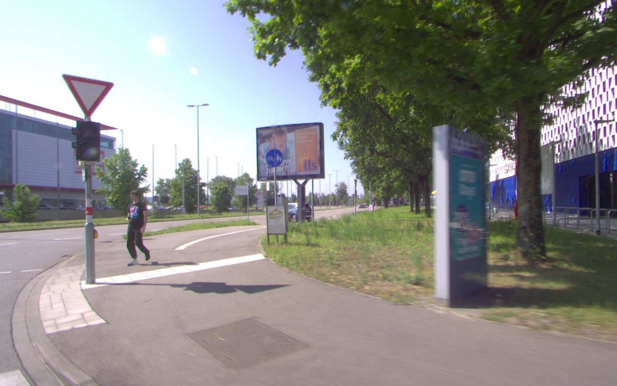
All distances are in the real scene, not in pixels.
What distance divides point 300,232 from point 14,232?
618 inches

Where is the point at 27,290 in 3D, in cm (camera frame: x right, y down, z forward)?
(-517, 173, 696)

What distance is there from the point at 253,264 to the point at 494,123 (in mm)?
12115

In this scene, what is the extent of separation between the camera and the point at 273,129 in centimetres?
2037

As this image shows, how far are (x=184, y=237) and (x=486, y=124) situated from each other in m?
13.1

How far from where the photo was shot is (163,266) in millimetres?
8846

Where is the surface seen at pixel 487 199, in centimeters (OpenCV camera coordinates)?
(295, 11, 602)

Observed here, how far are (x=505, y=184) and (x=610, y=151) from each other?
23673 millimetres

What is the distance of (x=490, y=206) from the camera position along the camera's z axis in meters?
6.10

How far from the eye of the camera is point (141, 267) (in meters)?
8.72

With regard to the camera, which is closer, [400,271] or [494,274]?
[400,271]

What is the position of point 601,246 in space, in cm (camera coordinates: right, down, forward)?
(837, 147, 1027)

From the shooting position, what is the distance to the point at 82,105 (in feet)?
24.3

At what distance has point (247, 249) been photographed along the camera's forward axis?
11069 mm

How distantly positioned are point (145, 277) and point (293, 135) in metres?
13.5

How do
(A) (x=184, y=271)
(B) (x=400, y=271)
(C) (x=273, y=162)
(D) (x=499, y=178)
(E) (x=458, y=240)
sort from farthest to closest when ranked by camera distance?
1. (D) (x=499, y=178)
2. (C) (x=273, y=162)
3. (A) (x=184, y=271)
4. (B) (x=400, y=271)
5. (E) (x=458, y=240)

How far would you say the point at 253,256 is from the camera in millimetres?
9623

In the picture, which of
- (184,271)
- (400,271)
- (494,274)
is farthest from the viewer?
(184,271)

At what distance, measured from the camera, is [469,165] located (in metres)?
5.51

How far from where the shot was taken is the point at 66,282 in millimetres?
7516

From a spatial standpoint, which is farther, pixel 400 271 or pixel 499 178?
pixel 499 178

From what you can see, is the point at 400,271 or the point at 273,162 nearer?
the point at 400,271

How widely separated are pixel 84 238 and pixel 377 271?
1478 centimetres
